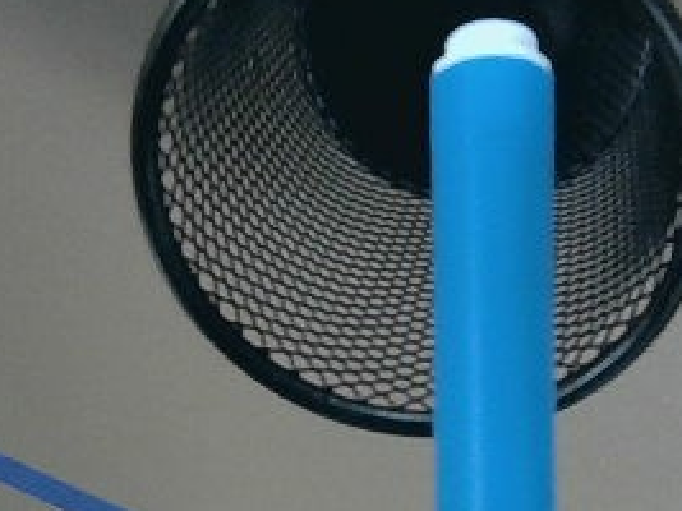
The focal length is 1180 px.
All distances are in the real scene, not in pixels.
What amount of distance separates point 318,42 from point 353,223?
0.046 metres

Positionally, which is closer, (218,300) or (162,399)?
(218,300)

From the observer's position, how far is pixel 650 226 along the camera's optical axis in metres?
0.200

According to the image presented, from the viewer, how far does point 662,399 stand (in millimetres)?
299

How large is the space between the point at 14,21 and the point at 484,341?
0.195 meters

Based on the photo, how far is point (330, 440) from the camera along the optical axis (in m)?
0.324

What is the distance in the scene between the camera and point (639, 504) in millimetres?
314

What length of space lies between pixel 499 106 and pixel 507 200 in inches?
0.43

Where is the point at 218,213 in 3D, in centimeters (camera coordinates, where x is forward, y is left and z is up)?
(21.4, 2.2, 0.7)

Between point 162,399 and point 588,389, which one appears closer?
point 588,389

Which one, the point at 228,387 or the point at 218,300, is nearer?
the point at 218,300

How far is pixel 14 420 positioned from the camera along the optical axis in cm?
34.2

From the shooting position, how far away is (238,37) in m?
0.224

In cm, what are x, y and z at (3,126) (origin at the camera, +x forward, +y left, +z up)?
(30.4, 8.4, 3.2)

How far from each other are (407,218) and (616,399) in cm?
7.8

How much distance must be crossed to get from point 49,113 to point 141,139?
0.119m

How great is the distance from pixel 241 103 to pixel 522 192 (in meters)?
0.106

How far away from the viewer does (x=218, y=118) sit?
0.219 metres

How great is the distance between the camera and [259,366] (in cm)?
20.2

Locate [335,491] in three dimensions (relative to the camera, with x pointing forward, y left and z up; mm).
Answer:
(331, 1, -67)

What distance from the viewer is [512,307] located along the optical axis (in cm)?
13.4
